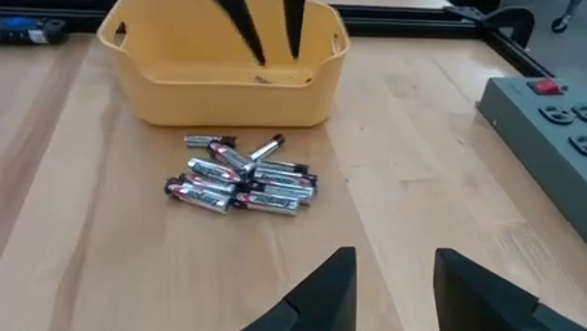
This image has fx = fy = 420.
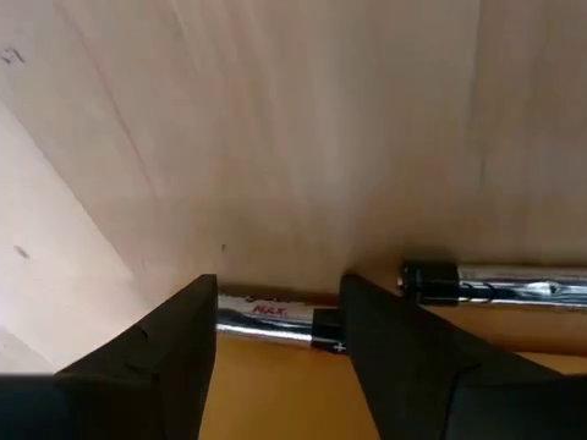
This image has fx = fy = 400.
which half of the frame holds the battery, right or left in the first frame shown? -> left
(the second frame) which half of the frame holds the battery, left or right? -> right
